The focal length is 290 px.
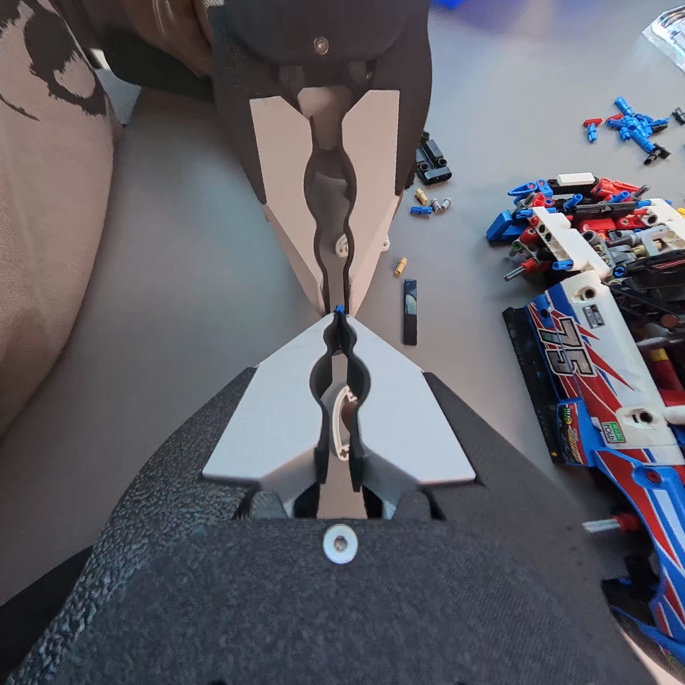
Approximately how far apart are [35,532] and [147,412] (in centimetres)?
7.4

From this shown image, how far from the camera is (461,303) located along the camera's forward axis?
0.199 m

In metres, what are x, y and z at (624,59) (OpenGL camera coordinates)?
(0.286, 0.286, -0.291)

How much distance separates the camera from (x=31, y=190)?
157 millimetres

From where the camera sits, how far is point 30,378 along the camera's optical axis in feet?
0.532

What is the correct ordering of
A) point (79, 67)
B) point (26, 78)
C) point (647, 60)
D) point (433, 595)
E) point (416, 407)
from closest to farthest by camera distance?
point (433, 595), point (416, 407), point (26, 78), point (79, 67), point (647, 60)

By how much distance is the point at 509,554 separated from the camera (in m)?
0.048

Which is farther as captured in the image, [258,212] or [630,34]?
[630,34]

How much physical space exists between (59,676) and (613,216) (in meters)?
0.292

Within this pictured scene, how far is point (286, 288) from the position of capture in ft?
0.655

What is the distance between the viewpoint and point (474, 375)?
0.182 meters

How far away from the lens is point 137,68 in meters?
0.251

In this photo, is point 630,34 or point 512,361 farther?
point 630,34

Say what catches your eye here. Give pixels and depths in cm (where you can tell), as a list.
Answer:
- black flat tile (410, 311): 19.2 cm
- blue pin (339, 308)
- white curved panel (339, 422): 17.2 cm

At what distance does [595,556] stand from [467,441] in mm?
156

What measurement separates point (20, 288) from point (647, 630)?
1.089 feet

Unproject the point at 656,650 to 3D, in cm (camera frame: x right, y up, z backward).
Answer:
(13.4, -13.2, -12.3)

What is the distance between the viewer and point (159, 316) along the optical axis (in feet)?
0.624
